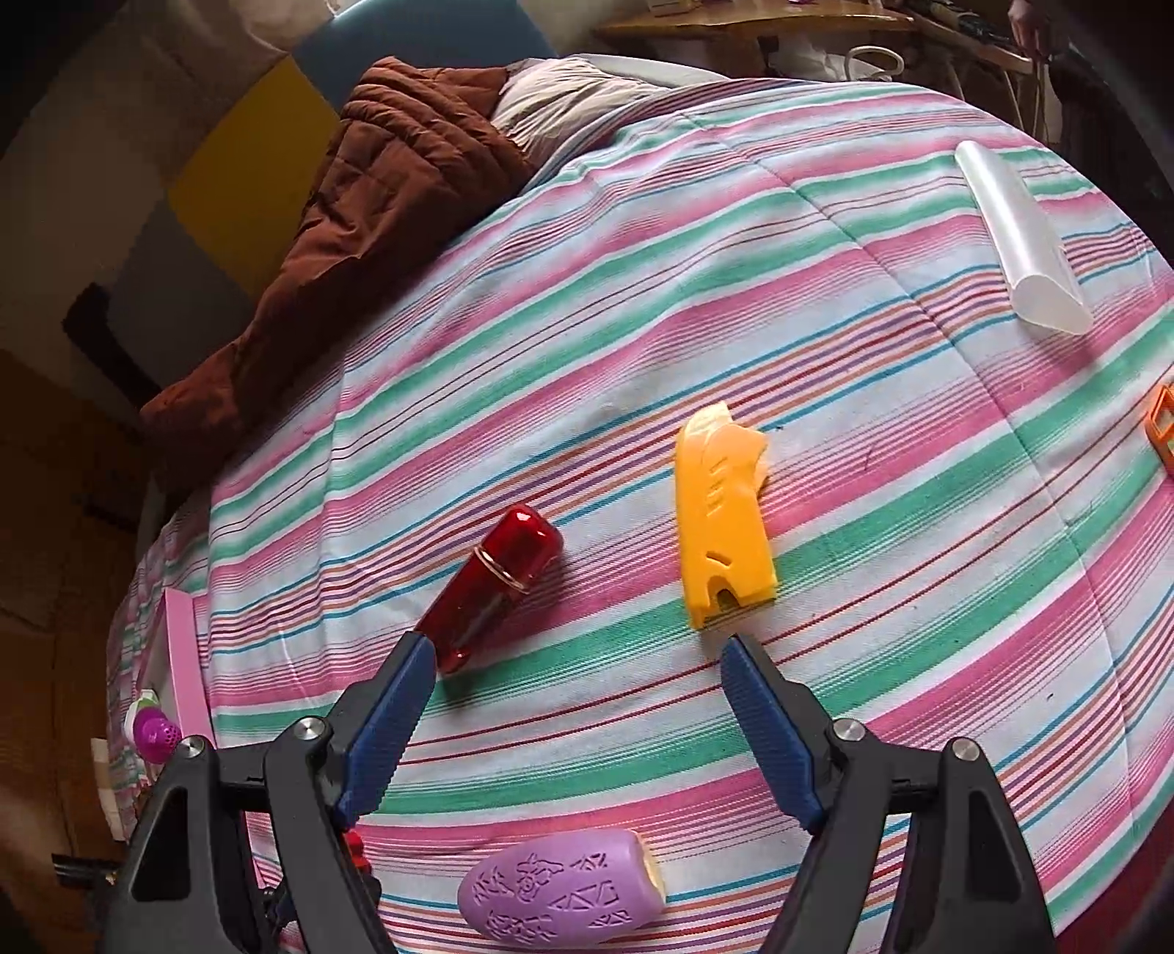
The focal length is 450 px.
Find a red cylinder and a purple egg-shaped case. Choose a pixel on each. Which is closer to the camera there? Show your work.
Red cylinder: pixel (494, 588), depth ≈ 15.4 cm
Purple egg-shaped case: pixel (562, 896), depth ≈ 9.7 cm
Depths: 9.7 < 15.4
Answer: purple egg-shaped case
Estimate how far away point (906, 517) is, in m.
0.12
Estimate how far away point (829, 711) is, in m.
0.11
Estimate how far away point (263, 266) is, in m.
0.61
